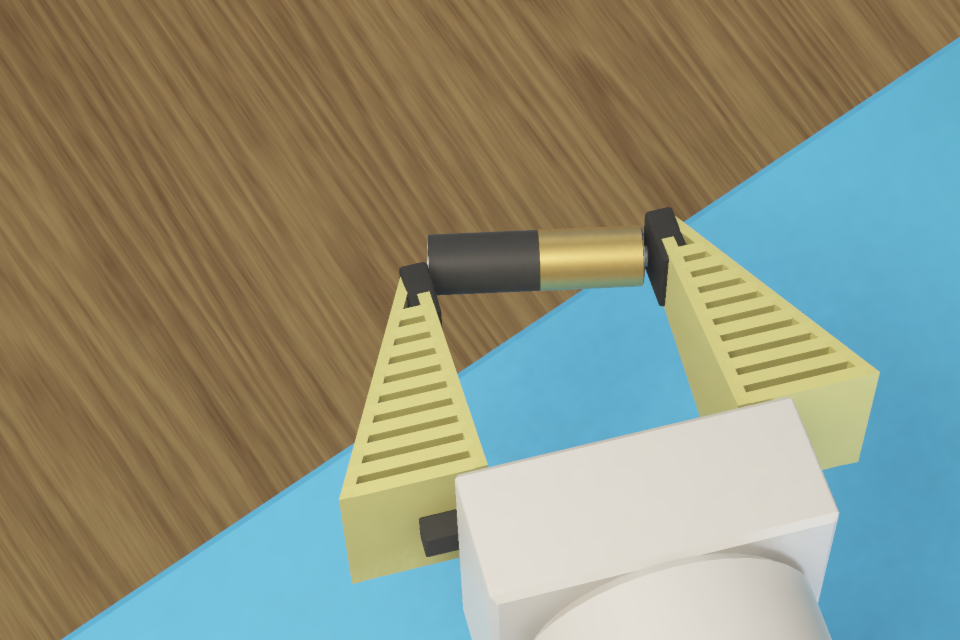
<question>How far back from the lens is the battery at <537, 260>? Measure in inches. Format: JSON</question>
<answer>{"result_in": 19}</answer>
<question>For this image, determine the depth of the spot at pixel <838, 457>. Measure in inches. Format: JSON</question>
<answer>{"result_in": 19}</answer>
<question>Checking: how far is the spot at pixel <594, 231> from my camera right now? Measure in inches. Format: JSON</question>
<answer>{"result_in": 19}</answer>
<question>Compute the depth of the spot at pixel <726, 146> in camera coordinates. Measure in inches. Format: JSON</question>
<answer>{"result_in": 59}</answer>
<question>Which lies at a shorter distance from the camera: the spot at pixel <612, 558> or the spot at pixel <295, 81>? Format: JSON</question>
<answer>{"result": "spot at pixel <612, 558>"}</answer>
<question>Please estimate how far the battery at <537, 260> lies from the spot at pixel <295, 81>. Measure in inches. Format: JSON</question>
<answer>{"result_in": 42}</answer>
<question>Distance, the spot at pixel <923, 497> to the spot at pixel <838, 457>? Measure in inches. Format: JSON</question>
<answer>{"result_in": 5}</answer>
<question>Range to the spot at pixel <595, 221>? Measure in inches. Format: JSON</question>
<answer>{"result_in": 59}</answer>
